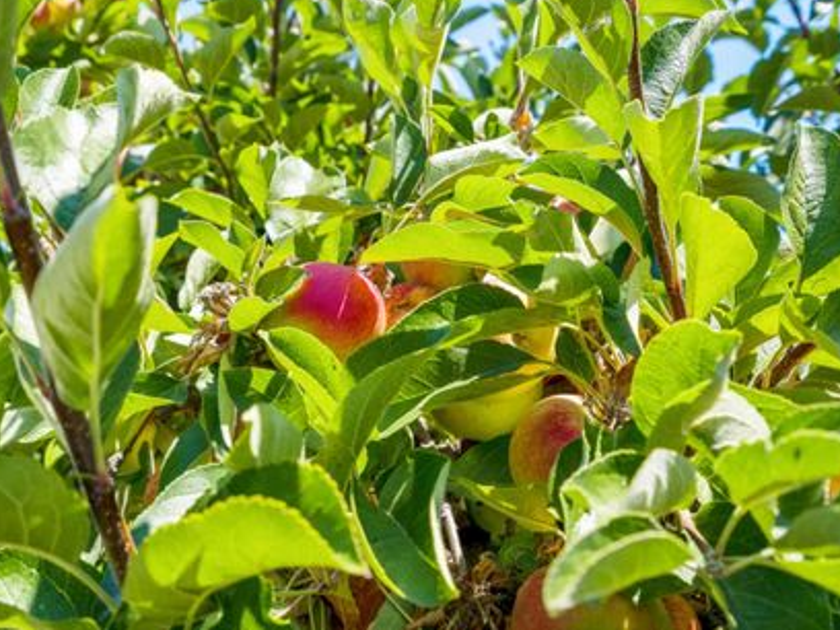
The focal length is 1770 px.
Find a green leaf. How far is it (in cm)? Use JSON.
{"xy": [223, 554], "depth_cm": 68.1}
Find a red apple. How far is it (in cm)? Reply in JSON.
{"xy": [334, 307], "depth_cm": 99.3}
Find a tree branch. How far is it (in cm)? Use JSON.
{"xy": [64, 412], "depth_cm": 70.8}
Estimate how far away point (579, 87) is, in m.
0.920
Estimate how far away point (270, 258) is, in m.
1.023
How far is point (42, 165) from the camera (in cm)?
75.2
